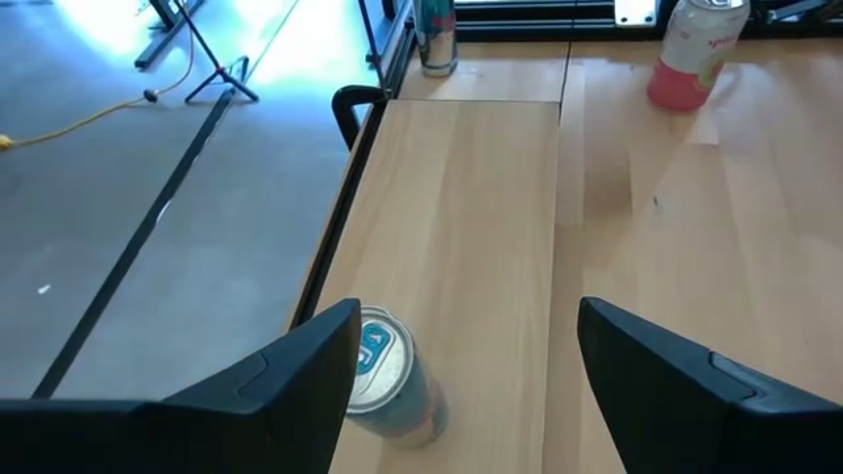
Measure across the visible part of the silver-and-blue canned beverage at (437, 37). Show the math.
True size ≈ 4.8 cm
Edges: (417, 38), (454, 37)
Apparent size = sqrt((454 - 417)^2 + (38 - 37)^2) = 37 px
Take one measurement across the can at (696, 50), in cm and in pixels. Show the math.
True size ≈ 6.2 cm
Edges: (665, 38), (723, 61)
Apparent size = sqrt((723 - 665)^2 + (61 - 38)^2) = 62 px
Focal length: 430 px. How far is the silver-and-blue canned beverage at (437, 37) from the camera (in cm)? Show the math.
Distance from the camera = focal length * true size / apparent size = 430 * 4.8 / 37 = 55.8 cm
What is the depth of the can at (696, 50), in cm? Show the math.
Distance from the camera = focal length * true size / apparent size = 430 * 6.2 / 62 = 43.0 cm
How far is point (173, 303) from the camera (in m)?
1.44
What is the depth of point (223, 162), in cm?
179.6
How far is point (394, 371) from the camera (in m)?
0.19
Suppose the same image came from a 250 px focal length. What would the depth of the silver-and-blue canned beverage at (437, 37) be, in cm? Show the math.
Distance from the camera = focal length * true size / apparent size = 250 * 4.8 / 37 = 32.4 cm
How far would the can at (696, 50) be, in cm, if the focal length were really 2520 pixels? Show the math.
Distance from the camera = focal length * true size / apparent size = 2520 * 6.2 / 62 = 252.0 cm
